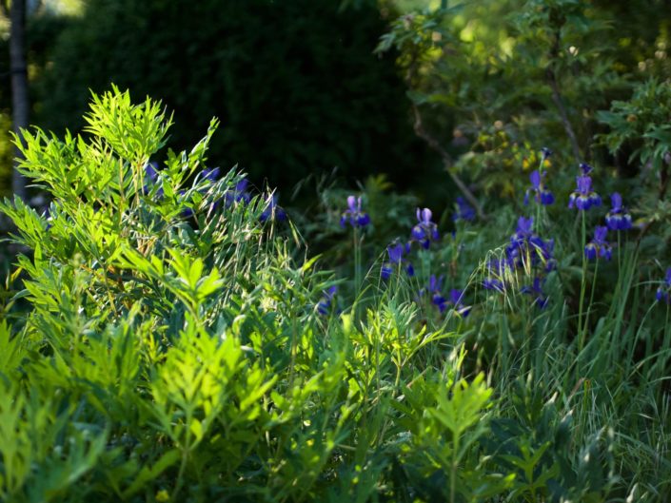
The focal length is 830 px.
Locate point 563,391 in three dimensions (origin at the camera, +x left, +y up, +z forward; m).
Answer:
(-0.68, -0.42, 2.47)

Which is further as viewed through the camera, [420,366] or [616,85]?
[616,85]

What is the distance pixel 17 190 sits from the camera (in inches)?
160

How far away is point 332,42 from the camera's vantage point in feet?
17.3

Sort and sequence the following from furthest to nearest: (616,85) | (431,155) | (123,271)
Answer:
(431,155), (616,85), (123,271)

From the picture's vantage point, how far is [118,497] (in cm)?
154

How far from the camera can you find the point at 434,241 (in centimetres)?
451

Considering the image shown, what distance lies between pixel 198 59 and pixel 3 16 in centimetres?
169

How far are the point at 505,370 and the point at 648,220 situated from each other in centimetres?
115

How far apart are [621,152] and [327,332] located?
2.90m

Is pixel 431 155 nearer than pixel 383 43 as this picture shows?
No

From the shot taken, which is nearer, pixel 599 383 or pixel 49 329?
pixel 49 329

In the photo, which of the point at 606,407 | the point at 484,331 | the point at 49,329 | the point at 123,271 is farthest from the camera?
the point at 484,331

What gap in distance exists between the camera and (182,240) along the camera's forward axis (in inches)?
85.9

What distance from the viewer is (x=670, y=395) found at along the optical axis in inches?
126

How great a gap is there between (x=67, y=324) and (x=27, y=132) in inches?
23.3

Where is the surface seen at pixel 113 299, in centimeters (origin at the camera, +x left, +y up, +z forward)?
(55, -12, 206)

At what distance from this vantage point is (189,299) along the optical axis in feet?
5.11

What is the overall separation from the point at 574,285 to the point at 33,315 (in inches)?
106

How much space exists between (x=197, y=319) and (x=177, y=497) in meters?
0.35

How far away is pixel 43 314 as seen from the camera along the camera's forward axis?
5.82ft

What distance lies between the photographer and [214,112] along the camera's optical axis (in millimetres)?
5016

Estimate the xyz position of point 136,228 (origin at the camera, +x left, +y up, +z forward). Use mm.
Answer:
(507, 58, 2121)
